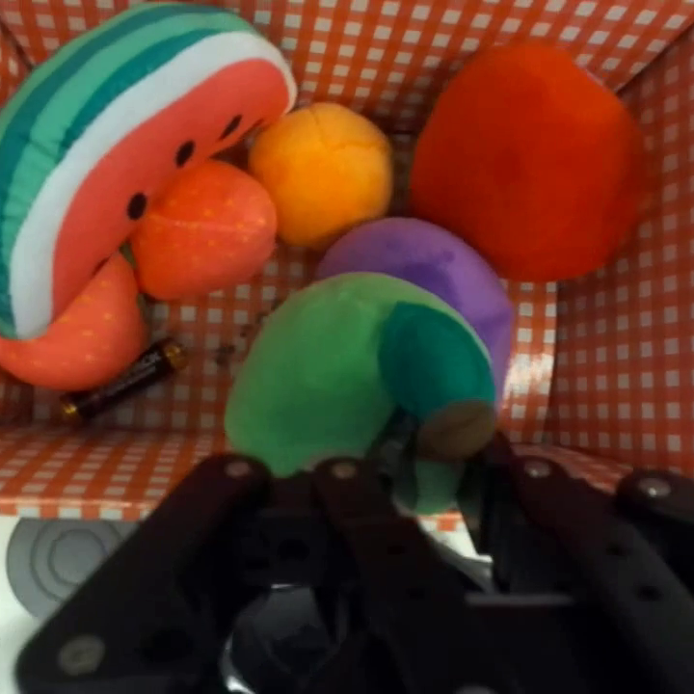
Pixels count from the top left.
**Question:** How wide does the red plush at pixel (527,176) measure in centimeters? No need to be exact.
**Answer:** 8

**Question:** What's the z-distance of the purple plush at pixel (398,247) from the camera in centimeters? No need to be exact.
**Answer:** 23

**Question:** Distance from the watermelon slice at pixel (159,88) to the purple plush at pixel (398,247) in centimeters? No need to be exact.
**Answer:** 9

